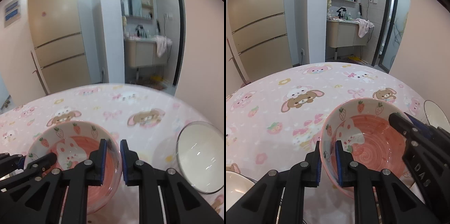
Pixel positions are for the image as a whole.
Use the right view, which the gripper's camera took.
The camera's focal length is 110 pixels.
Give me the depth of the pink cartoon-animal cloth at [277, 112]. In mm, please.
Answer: The depth is 190 millimeters.
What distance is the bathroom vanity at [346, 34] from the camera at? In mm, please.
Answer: The bathroom vanity at [346, 34] sits about 1177 millimeters away.
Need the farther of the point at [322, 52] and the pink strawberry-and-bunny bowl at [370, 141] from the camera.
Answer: I think the point at [322, 52].
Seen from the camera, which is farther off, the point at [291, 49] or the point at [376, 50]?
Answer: It's the point at [376, 50].
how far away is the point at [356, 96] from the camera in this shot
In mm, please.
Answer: Approximately 240 millimeters.
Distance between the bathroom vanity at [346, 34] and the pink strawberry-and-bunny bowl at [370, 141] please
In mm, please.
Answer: Just about 1515 millimeters.
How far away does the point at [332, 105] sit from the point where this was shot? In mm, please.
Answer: 215 millimeters or so.
